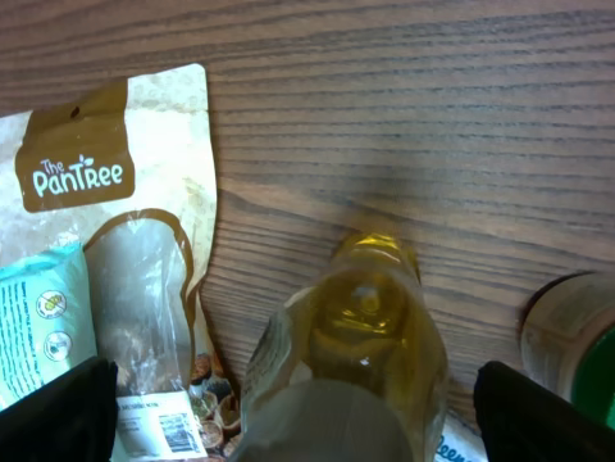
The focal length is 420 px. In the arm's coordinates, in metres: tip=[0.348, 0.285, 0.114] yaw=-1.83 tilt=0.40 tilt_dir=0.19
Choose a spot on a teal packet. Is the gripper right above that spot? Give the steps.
Teal packet: pixel (12, 313)
Spot straight below the gripper: (349, 281)
Gap right in the image ≈ -0.147 m
Gap up in the image ≈ -0.010 m
Image right, in the arm's axes = (cos(yaw), sin(yaw)) = (cos(-1.83), sin(-1.83)) = (-0.256, -0.967)
Image up, in the arm's axes = (-sin(yaw), cos(yaw)) = (0.967, -0.256)
Move = gap right × image right + gap up × image up = -0.147 × (-0.256, -0.967) + (-0.010) × (0.967, -0.256) = (0.028, 0.145) m
New position = tip + move = (0.348, 0.285) + (0.028, 0.145) = (0.376, 0.430) m
Length of the move = √(0.028² + 0.145²) = 0.148 m
Lined up (within 0.02 m)? 0.148 ≥ 0.02, so no
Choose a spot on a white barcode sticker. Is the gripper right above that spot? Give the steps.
White barcode sticker: pixel (158, 427)
Spot straight below the gripper: (349, 281)
Gap right in the image ≈ -0.090 m
Gap up in the image ≈ -0.071 m
Image right, in the arm's axes = (cos(yaw), sin(yaw)) = (cos(-1.83), sin(-1.83)) = (-0.256, -0.967)
Image up, in the arm's axes = (-sin(yaw), cos(yaw)) = (0.967, -0.256)
Move = gap right × image right + gap up × image up = -0.090 × (-0.256, -0.967) + (-0.071) × (0.967, -0.256) = (-0.046, 0.105) m
New position = tip + move = (0.348, 0.285) + (-0.046, 0.105) = (0.302, 0.390) m
Length of the move = √((-0.046)² + 0.105²) = 0.115 m
Lined up (within 0.02 m)? 0.115 ≥ 0.02, so no
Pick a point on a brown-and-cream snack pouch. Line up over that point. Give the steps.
Brown-and-cream snack pouch: pixel (98, 175)
Spot straight below the gripper: (349, 281)
Gap right in the image ≈ -0.132 m
Gap up in the image ≈ 0.054 m
Image right, in the arm's axes = (cos(yaw), sin(yaw)) = (cos(-1.83), sin(-1.83)) = (-0.256, -0.967)
Image up, in the arm's axes = (-sin(yaw), cos(yaw)) = (0.967, -0.256)
Move = gap right × image right + gap up × image up = -0.132 × (-0.256, -0.967) + 0.054 × (0.967, -0.256) = (0.086, 0.114) m
New position = tip + move = (0.348, 0.285) + (0.086, 0.114) = (0.434, 0.399) m
Length of the move = √(0.086² + 0.114²) = 0.143 m
Lined up before moving (within 0.02 m)? 0.143 ≥ 0.02, so no
